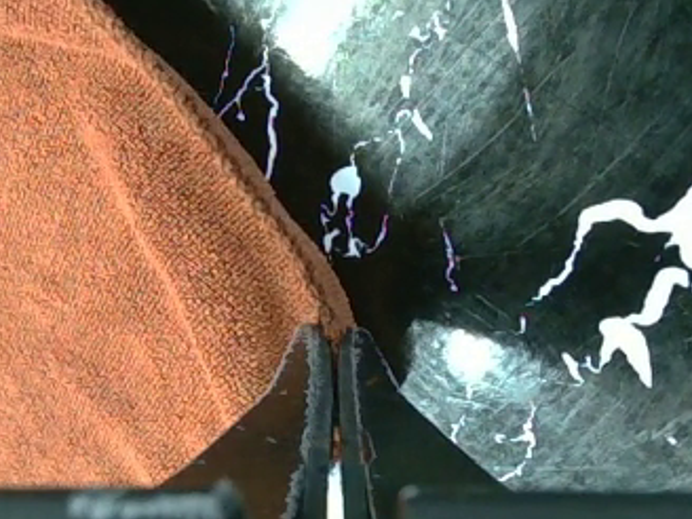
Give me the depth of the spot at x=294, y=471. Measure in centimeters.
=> 8.3 cm.
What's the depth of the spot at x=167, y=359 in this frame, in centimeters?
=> 18.6 cm.
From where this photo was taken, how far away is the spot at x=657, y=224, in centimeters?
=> 13.2 cm.
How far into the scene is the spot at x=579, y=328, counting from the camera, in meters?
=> 0.144 m.
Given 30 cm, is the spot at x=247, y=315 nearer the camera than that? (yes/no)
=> Yes.
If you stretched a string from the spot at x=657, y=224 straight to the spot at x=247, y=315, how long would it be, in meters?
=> 0.078 m.
